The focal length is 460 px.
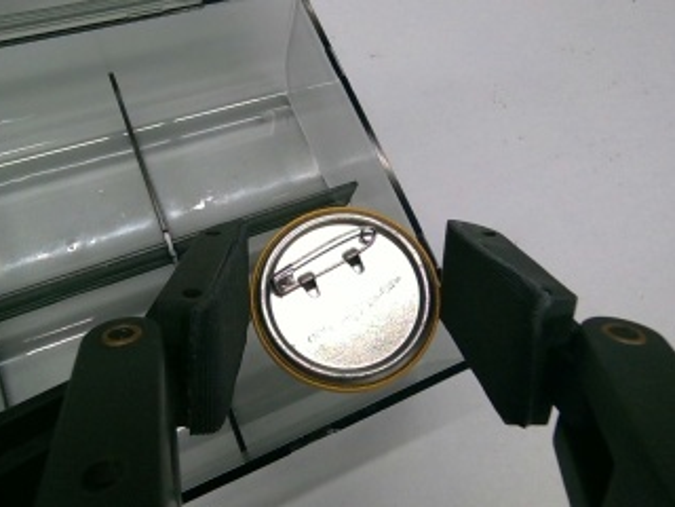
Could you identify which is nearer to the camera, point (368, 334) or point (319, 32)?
point (368, 334)

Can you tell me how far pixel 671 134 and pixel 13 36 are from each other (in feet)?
0.854

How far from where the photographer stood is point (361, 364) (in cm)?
9.4

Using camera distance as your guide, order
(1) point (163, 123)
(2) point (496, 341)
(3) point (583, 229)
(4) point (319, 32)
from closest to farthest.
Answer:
(2) point (496, 341), (4) point (319, 32), (1) point (163, 123), (3) point (583, 229)

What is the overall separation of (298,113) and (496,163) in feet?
0.272

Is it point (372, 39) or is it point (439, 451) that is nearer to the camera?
point (439, 451)

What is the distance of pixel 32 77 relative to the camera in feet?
0.500

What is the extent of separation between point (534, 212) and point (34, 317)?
0.181 metres

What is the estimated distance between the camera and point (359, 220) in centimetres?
10.1

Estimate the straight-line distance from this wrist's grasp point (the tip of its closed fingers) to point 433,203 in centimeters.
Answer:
7.5

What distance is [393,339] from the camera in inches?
3.79

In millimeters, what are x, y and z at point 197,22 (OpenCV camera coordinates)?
(-54, -90, 173)

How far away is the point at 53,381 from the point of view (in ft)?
0.421

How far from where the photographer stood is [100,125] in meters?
0.154

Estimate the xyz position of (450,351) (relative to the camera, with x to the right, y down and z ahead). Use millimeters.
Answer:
(39, 34, 160)

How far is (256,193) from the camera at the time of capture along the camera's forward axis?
0.526 ft

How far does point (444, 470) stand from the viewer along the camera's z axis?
14.8cm

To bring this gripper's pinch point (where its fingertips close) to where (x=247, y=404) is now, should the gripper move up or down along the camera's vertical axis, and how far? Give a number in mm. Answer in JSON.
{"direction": "down", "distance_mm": 40}

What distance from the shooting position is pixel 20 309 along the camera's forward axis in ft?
0.422

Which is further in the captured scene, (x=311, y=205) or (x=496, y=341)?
(x=311, y=205)

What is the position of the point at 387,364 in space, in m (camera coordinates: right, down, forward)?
(0.010, 0.023, 0.095)

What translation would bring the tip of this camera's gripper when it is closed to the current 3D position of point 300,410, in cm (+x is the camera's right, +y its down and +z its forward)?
(-1.7, 4.3, 3.0)

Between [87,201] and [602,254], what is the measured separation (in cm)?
19.4

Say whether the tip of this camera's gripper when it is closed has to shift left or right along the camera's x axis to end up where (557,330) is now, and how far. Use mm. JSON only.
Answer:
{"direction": "right", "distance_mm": 30}

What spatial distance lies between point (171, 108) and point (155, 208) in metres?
0.041

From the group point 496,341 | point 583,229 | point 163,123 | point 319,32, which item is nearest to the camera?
point 496,341
